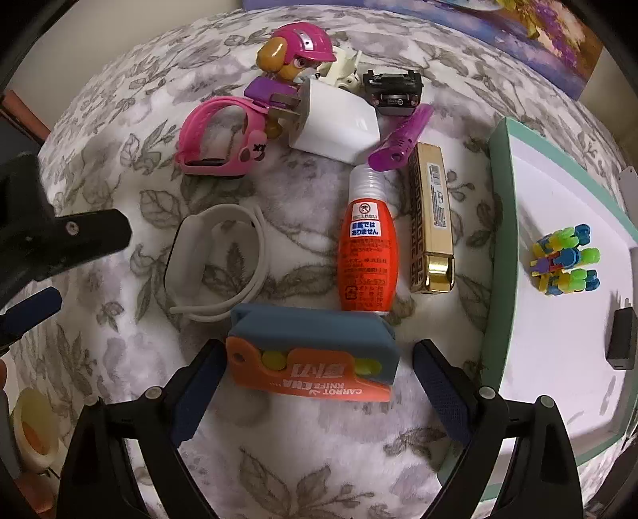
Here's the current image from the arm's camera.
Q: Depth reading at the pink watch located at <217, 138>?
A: 14.2 cm
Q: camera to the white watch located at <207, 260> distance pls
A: 12.6 cm
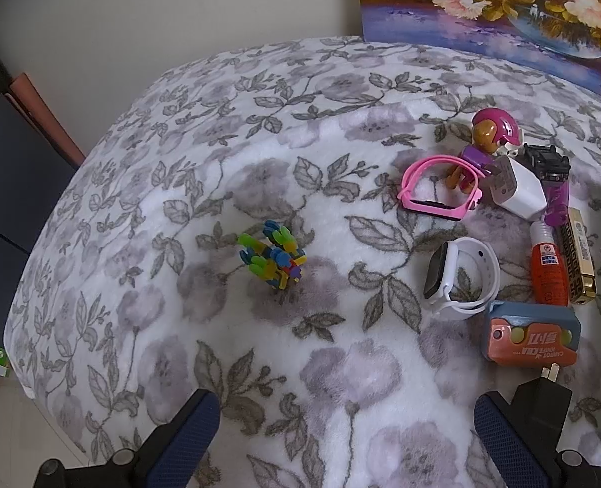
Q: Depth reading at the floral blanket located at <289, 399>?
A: 18.4 cm
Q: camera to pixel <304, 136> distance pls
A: 30.6 cm
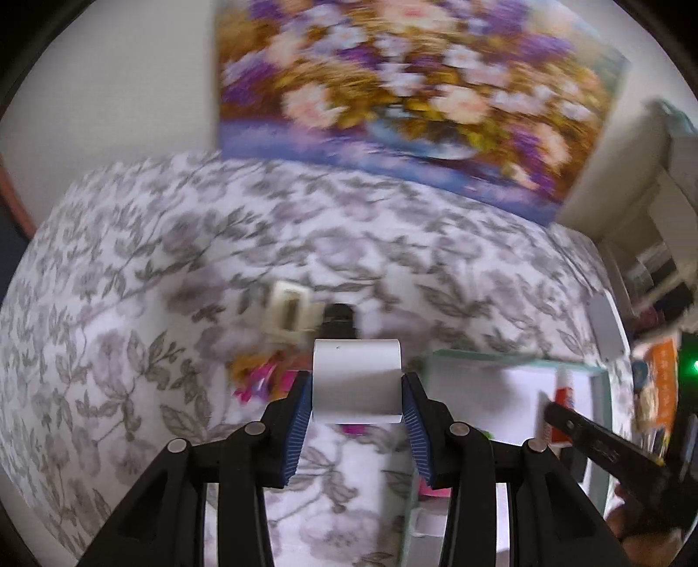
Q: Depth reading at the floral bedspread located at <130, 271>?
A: 24.8 cm
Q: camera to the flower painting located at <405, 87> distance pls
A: 25.5 cm
